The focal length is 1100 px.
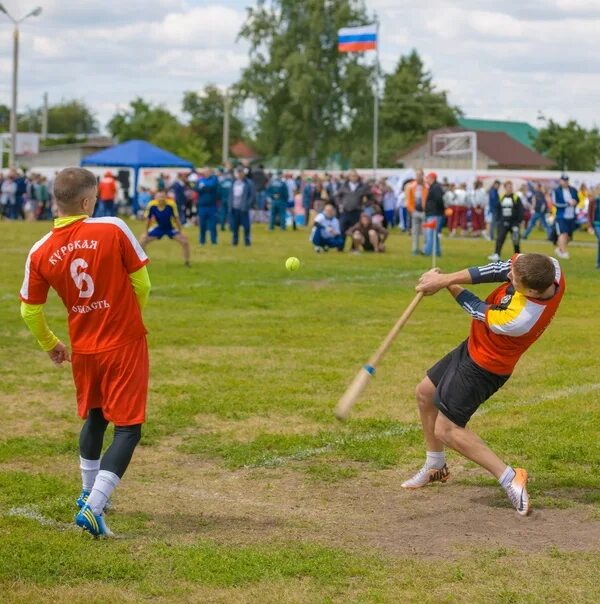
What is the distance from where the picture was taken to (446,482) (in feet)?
23.8

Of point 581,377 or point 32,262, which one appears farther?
point 581,377

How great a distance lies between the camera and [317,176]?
129 feet

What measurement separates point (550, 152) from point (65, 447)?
75259 mm

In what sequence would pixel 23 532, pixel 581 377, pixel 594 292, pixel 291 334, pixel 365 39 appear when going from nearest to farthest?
1. pixel 23 532
2. pixel 581 377
3. pixel 291 334
4. pixel 594 292
5. pixel 365 39

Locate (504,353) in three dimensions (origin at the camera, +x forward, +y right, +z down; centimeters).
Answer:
(650, 121, 30)

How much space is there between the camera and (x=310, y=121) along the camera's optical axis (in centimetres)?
7150

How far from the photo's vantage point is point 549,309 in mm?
6344

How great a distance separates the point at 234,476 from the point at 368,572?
2154 millimetres

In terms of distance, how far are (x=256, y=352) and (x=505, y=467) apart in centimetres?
578

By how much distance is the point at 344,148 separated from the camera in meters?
72.4

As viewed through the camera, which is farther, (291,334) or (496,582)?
(291,334)

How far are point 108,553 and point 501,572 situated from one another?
78.2 inches

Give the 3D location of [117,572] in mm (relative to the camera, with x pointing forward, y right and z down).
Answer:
(5371, -888, 1317)

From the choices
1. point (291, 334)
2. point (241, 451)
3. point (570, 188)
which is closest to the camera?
point (241, 451)

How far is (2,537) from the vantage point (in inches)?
232

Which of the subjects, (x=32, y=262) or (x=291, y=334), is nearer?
(x=32, y=262)

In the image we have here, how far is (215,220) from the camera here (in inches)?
1094

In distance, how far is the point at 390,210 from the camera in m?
37.9

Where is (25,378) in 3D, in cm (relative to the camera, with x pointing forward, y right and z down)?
(1059, -263, 73)

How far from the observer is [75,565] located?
5.46m

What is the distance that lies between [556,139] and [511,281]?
243ft

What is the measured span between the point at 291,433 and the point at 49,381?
3.07 metres
